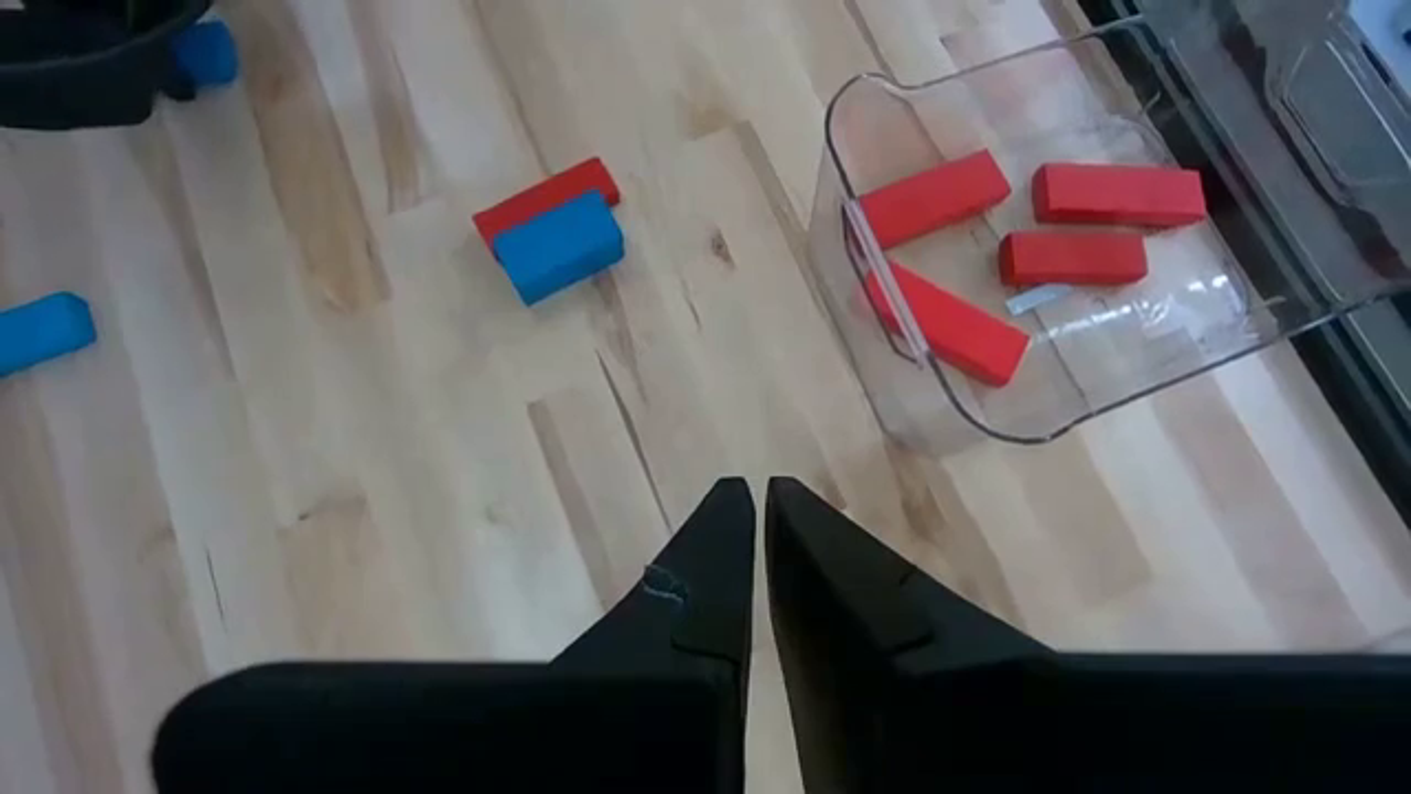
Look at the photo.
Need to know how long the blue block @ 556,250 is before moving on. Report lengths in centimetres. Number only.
5.9
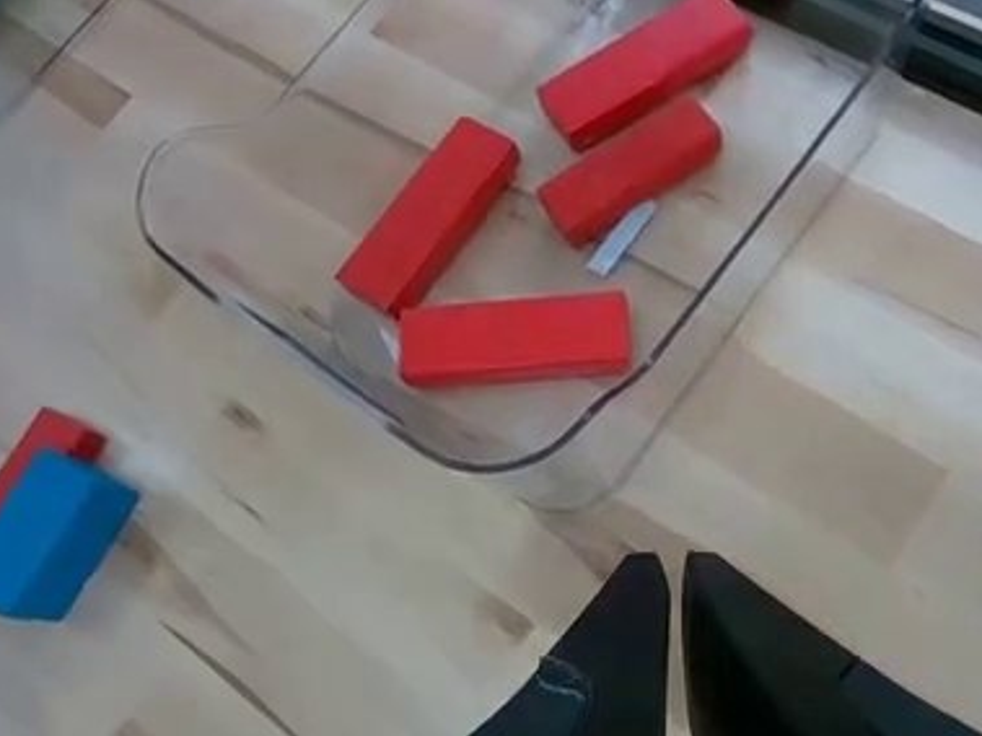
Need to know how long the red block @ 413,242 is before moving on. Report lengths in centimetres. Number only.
8.9
